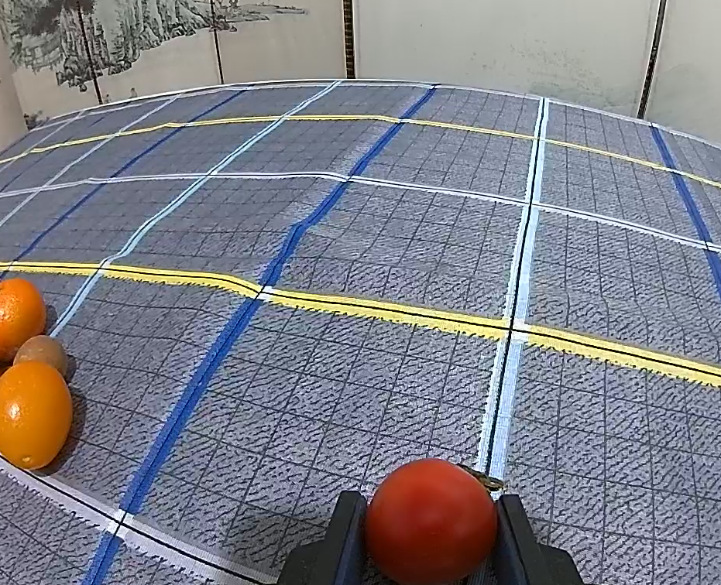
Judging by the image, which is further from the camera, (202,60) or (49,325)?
(202,60)

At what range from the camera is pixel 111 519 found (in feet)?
0.403

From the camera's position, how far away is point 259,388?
15.9cm

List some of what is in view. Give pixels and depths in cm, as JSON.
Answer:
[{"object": "brown kiwi", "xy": [40, 351], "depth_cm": 16.0}, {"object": "red tomato", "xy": [431, 523], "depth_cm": 9.0}]

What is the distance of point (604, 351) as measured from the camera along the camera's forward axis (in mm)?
158

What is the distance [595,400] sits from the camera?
142 millimetres

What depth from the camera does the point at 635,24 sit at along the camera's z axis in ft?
1.821

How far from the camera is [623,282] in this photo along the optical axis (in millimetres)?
189

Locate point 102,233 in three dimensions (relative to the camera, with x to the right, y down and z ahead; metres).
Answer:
(-0.162, -0.044, 0.268)

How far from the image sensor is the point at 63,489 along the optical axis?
5.20 inches

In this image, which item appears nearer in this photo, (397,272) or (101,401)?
(101,401)

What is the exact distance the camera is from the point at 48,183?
374 millimetres

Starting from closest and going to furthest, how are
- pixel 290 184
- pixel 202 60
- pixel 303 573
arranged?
pixel 303 573 → pixel 290 184 → pixel 202 60

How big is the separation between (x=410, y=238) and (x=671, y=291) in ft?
0.406

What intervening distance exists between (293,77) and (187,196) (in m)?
0.743

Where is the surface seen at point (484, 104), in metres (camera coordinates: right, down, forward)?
(0.102, -0.170, 0.389)

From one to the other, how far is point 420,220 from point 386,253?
3.3 cm

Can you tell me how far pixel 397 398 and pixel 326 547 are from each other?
7.1cm
